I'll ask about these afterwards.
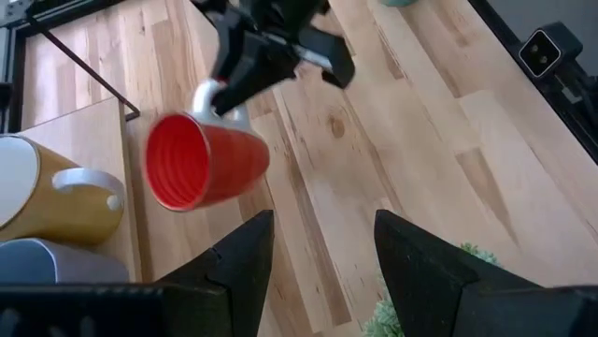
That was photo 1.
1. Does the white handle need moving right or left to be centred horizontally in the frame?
right
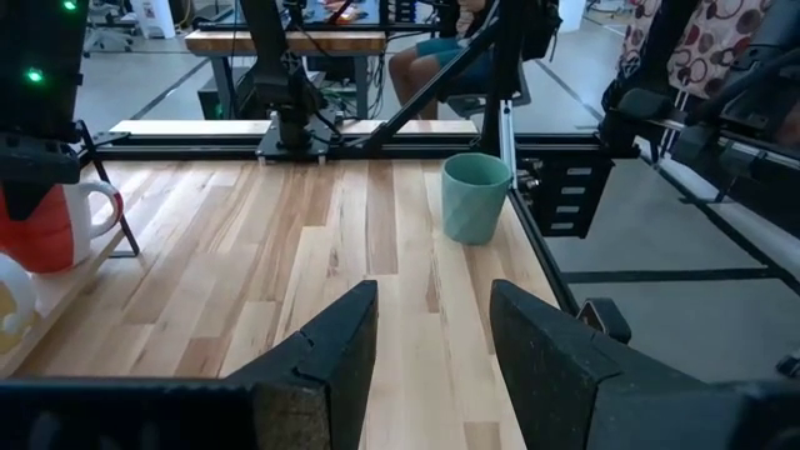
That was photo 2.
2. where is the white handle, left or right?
left
